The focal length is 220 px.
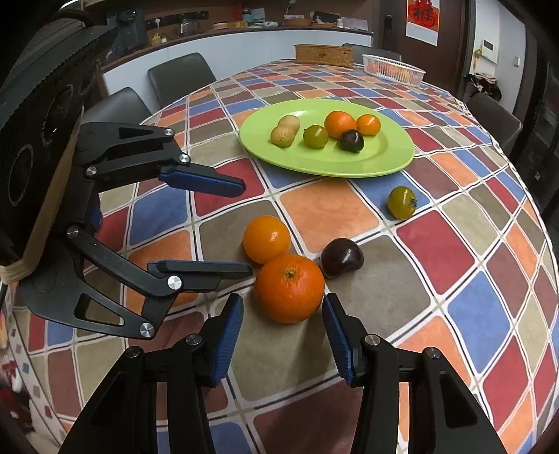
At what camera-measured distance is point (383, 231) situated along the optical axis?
0.531 feet

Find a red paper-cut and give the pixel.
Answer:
(423,17)

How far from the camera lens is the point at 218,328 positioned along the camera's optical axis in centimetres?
8.6

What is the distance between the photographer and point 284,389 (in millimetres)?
102

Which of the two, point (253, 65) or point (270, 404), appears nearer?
point (270, 404)

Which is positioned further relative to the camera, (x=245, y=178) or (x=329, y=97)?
(x=329, y=97)

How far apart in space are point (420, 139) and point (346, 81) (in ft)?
1.16

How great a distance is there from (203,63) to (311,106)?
1.04m

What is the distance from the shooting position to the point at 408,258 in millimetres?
146

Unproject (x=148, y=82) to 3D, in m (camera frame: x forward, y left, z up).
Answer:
(0.668, 0.643, 0.759)

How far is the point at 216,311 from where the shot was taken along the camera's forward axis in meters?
0.13

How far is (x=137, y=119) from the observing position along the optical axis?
0.61 m

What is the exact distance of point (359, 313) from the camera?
12.6 centimetres

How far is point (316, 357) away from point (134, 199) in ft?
0.81

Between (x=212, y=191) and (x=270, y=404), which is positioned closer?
(x=270, y=404)

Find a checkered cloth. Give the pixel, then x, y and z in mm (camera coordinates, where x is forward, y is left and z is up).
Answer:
[454,265], at (139, -144, -21)

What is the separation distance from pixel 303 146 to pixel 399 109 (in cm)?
29.6

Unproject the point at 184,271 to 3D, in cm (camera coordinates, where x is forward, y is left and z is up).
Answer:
(9.9, 4.9, -1.6)

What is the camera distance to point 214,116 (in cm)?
32.9
